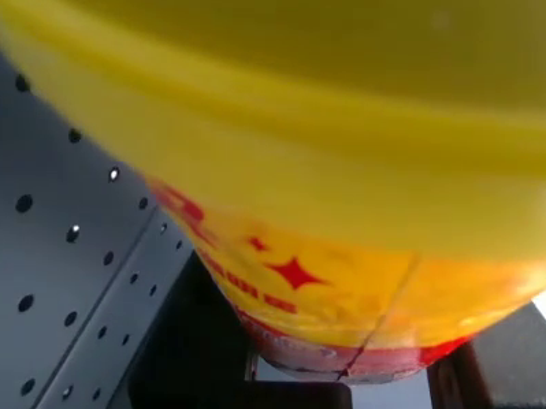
- Point x=56, y=129 and point x=6, y=382: which is further from the camera? Answer in JSON.
- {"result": "point x=6, y=382"}
- Who is nearer to the camera, point x=140, y=194 or point x=175, y=253? Answer in JSON.
- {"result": "point x=140, y=194"}
- how far is point x=175, y=253 from point x=56, y=129 in real life
Report lengths in millimetres. Answer in JSON.
- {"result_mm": 98}
- Can you estimate how far point x=140, y=194 is from point x=6, y=382 in millimetres? Answer in JSON.
- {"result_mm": 75}
- How far off is point x=143, y=200 from whoever took this picture in millimetres? Answer in JSON.
- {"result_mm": 180}
